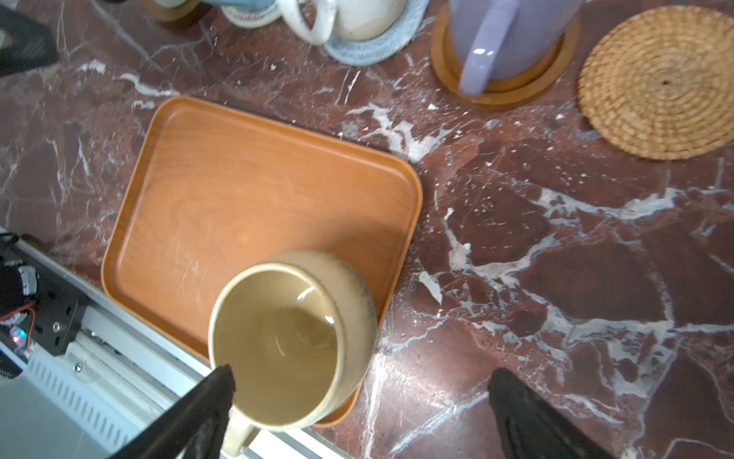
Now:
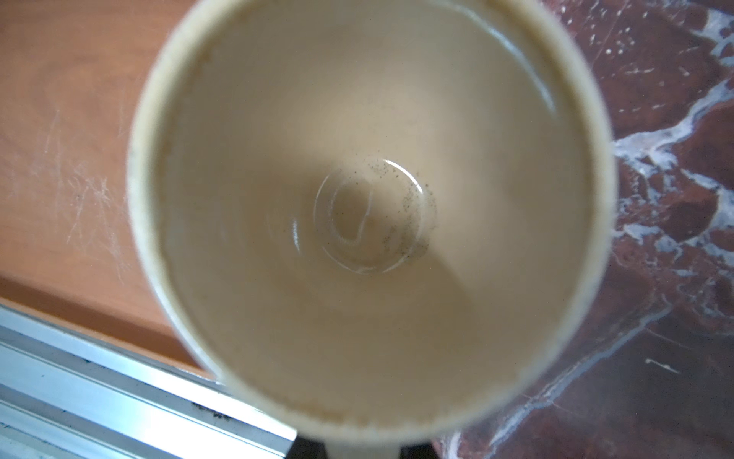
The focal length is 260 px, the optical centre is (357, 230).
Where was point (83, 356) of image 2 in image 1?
[176, 356]
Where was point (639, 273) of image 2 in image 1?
[492, 354]
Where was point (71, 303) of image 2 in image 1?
[174, 326]
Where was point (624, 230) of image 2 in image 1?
[482, 324]
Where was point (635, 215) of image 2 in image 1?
[490, 316]
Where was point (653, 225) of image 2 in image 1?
[502, 323]
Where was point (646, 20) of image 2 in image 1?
[500, 192]
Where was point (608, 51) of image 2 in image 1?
[476, 210]
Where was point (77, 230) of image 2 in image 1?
[181, 287]
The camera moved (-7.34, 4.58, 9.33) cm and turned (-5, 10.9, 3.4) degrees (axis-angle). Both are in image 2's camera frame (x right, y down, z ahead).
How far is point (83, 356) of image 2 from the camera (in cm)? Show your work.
Match in image 1: (176, 356)
Lens distortion: small, but non-square pixels can throw off triangulation
Depth by eye ≈ 14.8 cm
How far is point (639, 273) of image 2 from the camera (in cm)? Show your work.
Match in image 1: (492, 354)
Lens distortion: small, but non-square pixels can throw off triangulation
Depth by eye ≈ 13.0 cm
